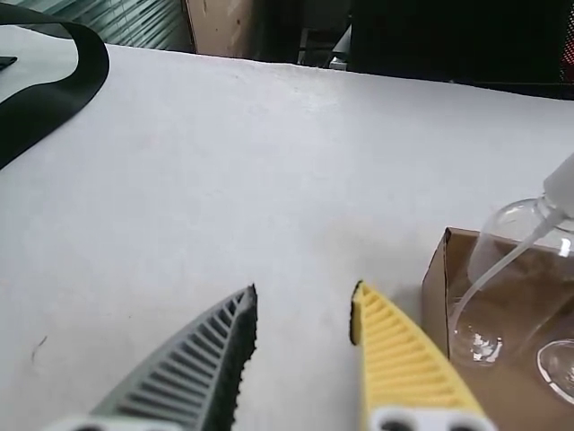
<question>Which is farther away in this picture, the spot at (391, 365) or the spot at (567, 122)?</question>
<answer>spot at (567, 122)</answer>
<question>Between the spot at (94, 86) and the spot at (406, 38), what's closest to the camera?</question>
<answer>spot at (94, 86)</answer>
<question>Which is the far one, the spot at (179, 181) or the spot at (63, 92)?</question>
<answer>spot at (63, 92)</answer>
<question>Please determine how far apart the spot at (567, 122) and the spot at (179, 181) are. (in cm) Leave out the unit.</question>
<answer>38.5</answer>
